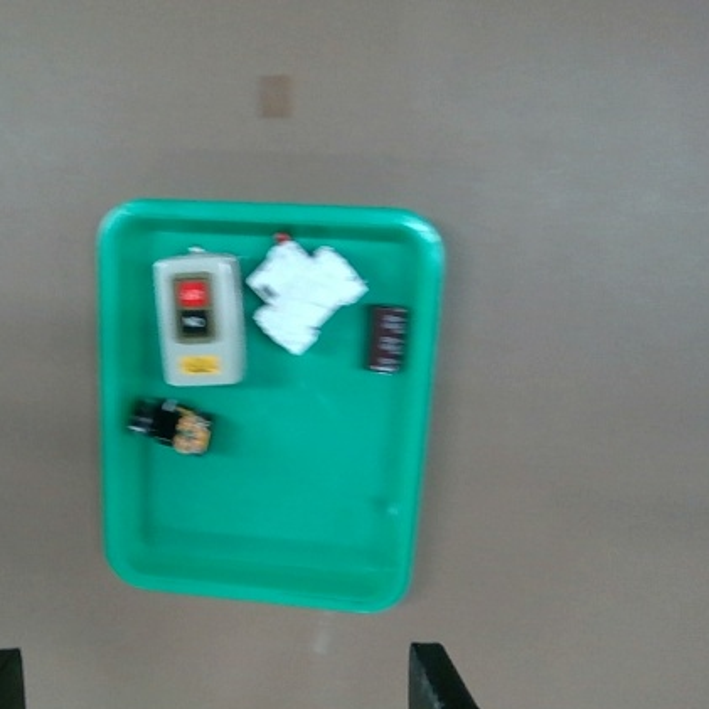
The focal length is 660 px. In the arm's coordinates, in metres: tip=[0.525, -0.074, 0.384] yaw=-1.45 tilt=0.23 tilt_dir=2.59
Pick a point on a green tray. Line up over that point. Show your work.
Green tray: at (295, 512)
Going straight down, the gripper lands at: (317, 360)
Gap right in the picture ≈ -0.018 m
Gap up in the picture ≈ -0.136 m
Picture right, in the arm's axes = (cos(yaw), sin(yaw)) = (cos(-1.45), sin(-1.45)) = (0.121, -0.993)
Picture up, in the arm's axes = (-sin(yaw), cos(yaw)) = (0.993, 0.121)
Move = gap right × picture right + gap up × picture up = -0.018 × (0.121, -0.993) + (-0.136) × (0.993, 0.121) = (-0.137, 0.001) m
Goal = tip + move = (0.525, -0.074) + (-0.137, 0.001) = (0.388, -0.073) m
Distance to move = √((-0.137)² + 0.001²) = 0.137 m
Lined up before the move (within 0.02 m)? 0.137 ≥ 0.02, so no
